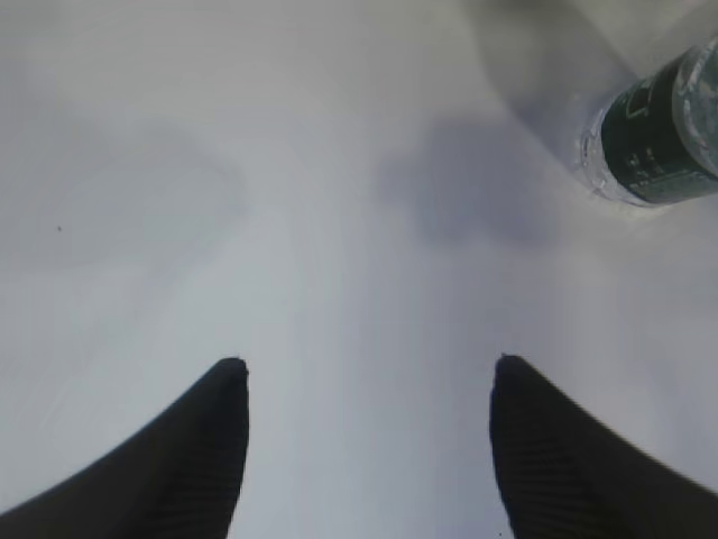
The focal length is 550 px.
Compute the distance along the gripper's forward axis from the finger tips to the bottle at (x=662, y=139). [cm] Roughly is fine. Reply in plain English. The forward distance from the fingertips along the gripper's axis to the bottle at (x=662, y=139) is 11 cm.
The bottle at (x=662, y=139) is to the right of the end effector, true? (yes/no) Yes
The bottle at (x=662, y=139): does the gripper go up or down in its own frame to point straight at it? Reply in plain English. To aim directly at the bottle at (x=662, y=139), the end effector must shift, in its own frame, up.
